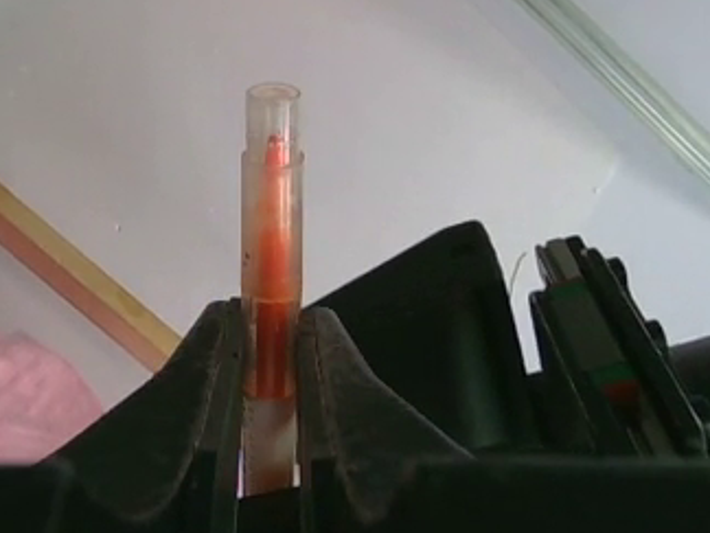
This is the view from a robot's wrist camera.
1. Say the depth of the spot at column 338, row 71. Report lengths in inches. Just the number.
33.4
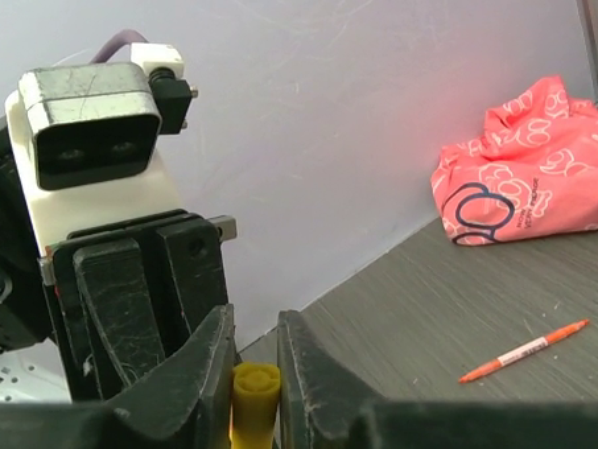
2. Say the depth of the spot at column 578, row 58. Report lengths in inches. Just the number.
32.4
